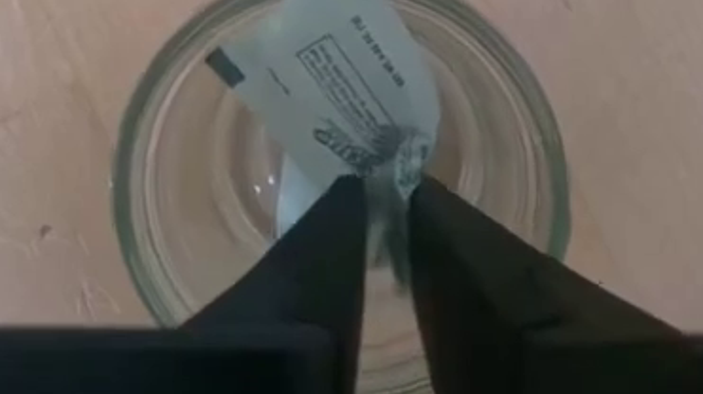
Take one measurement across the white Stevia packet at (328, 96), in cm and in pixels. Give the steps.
Real size ≈ 3.0 cm
Endpoints: (264, 123), (423, 57)
Size in the image = √((423 − 264)² + (123 − 57)²) = 172 px
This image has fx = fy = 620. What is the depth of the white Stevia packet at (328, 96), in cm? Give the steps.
Depth = focal length × real size ÷ size in the image = 620 × 3.0 ÷ 172 = 10.8 cm
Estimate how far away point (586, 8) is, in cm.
13.3
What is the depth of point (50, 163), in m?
0.14
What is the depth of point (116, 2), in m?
0.14
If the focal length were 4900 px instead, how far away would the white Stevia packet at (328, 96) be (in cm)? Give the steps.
Depth = focal length × real size ÷ size in the image = 4900 × 3.0 ÷ 172 = 85.5 cm
